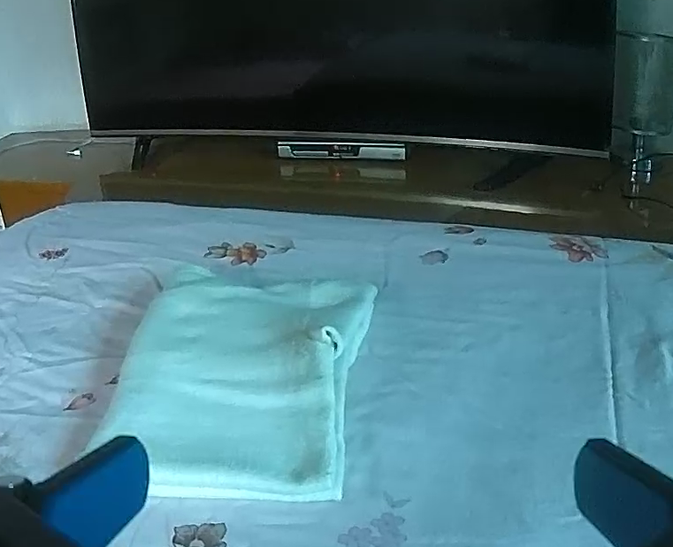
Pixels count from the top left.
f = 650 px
> Need depth of point column 210, row 199 from the camera. Answer in centimeters. Digits only.
132.1
> What is the depth value of point column 580, row 277? Answer in centimeters. Digits only.
66.3
> Estimate the distance between the camera and point column 485, row 543. Answer in centimeters. Digits only.
36.6
